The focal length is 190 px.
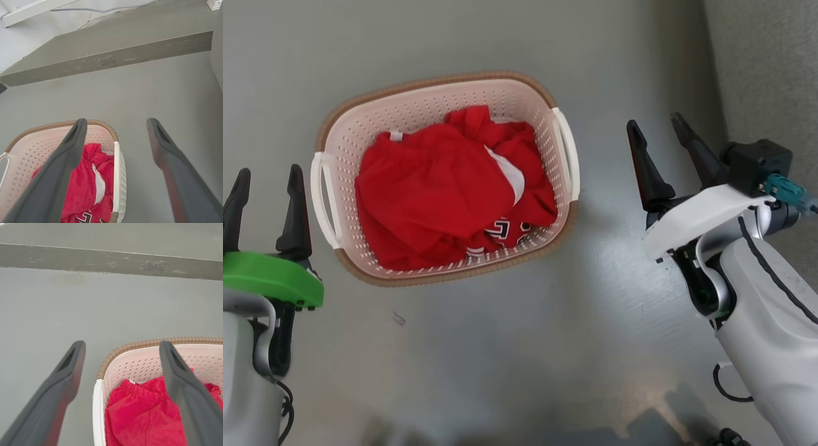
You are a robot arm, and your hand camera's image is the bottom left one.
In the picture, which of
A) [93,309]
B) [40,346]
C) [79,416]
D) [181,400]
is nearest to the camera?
[181,400]

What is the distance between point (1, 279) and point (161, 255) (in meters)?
0.47

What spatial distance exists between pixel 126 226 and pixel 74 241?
20.2cm

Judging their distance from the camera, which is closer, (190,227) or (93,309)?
(93,309)

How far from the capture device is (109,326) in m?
0.47

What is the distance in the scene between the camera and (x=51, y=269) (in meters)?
0.56

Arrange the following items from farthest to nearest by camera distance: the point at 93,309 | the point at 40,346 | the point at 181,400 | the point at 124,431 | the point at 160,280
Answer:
the point at 160,280
the point at 93,309
the point at 40,346
the point at 124,431
the point at 181,400

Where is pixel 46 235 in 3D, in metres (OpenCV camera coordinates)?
(-0.187, -0.287, 0.536)

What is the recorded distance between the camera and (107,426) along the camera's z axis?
29.1cm

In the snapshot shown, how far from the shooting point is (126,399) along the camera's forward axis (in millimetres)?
317

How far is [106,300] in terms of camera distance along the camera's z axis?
0.52 meters

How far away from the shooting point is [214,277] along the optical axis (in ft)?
1.99

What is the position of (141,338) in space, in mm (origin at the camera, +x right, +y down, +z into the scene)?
(75, 10, 455)

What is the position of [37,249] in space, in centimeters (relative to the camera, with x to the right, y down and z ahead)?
(-20.4, -23.5, 51.2)

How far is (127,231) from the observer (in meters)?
0.60

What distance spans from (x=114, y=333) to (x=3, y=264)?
39.3 cm

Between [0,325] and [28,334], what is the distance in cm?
7.4

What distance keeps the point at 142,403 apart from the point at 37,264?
0.48 metres

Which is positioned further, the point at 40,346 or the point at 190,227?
the point at 190,227

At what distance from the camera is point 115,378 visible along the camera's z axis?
32.7 cm

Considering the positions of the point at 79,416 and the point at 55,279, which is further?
the point at 55,279

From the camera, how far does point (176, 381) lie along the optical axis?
6.7 centimetres

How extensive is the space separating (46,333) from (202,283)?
508mm
